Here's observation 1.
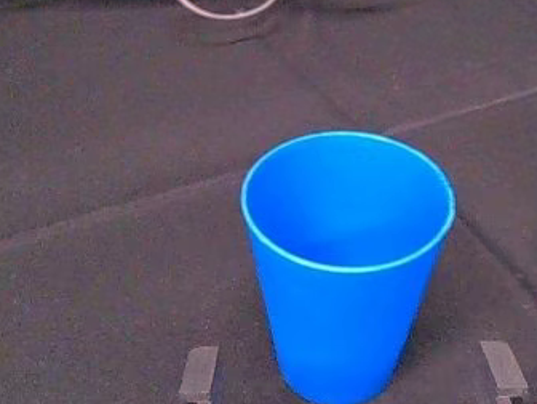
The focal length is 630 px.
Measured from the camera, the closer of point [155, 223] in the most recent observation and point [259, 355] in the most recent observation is point [259, 355] in the most recent observation.
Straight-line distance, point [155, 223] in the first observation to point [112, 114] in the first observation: 10.1 cm.
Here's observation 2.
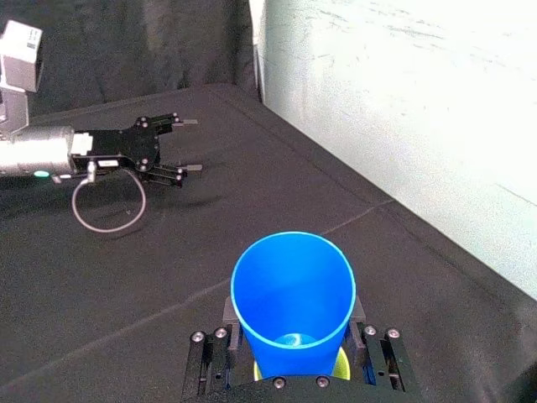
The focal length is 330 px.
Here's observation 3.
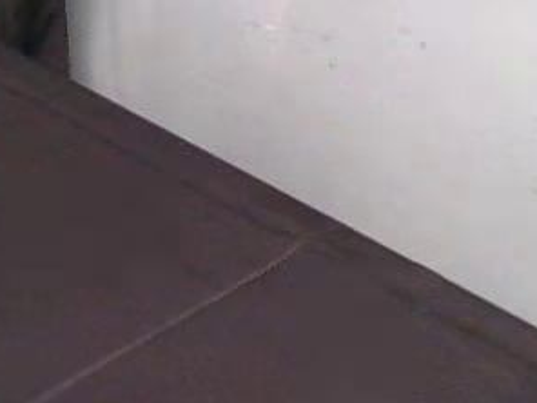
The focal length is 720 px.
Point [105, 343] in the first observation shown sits 25.0 cm from the camera.
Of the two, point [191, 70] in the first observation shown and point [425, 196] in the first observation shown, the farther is point [191, 70] in the first observation shown.
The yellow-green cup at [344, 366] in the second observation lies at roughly 23.6 cm from the camera.
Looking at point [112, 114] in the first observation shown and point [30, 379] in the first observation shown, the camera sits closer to point [30, 379] in the first observation shown.
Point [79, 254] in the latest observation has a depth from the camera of 43.5 cm.
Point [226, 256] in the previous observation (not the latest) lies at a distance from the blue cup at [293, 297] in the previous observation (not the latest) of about 23.0 cm.
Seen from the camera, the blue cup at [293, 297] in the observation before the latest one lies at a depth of 19.5 cm.
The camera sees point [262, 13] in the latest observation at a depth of 85.6 cm.
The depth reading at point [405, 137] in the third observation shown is 76.9 cm.
